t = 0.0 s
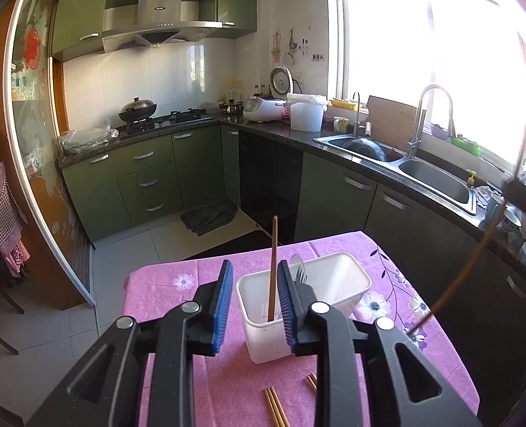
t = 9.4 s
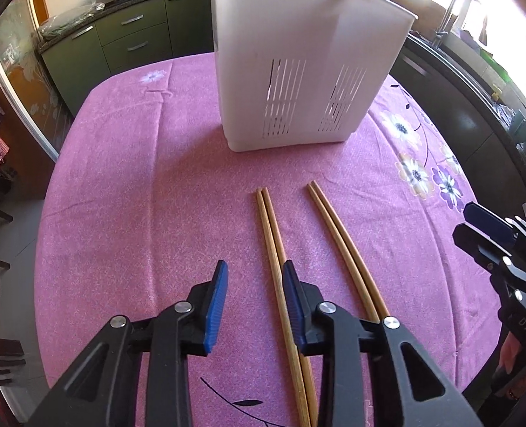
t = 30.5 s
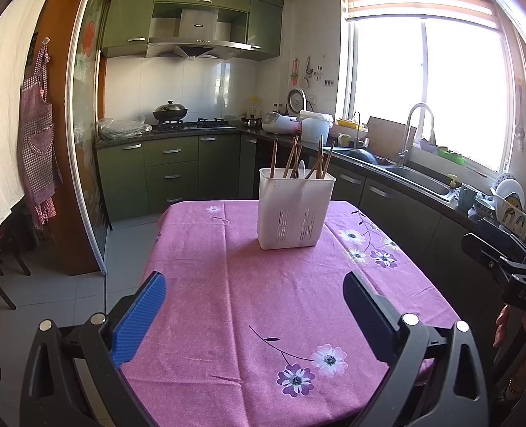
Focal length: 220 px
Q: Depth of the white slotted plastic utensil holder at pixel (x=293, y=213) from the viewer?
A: Approx. 0.410 metres
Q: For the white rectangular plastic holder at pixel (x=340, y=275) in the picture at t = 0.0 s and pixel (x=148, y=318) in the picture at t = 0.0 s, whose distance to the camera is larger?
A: Pixel (x=148, y=318) in the picture at t = 0.0 s
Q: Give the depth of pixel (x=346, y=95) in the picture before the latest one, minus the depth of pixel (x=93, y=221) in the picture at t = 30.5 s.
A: -0.944 metres
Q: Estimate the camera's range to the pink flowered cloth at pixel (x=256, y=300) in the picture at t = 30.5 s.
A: Approx. 0.322 metres
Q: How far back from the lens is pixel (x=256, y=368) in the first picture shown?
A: Approx. 0.259 metres
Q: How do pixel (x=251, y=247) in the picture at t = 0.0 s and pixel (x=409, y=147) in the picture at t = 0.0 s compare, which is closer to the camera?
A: Pixel (x=409, y=147) in the picture at t = 0.0 s
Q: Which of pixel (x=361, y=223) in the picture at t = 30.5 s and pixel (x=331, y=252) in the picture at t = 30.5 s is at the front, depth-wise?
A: Pixel (x=331, y=252) in the picture at t = 30.5 s
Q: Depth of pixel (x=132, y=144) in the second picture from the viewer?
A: Approx. 0.189 metres
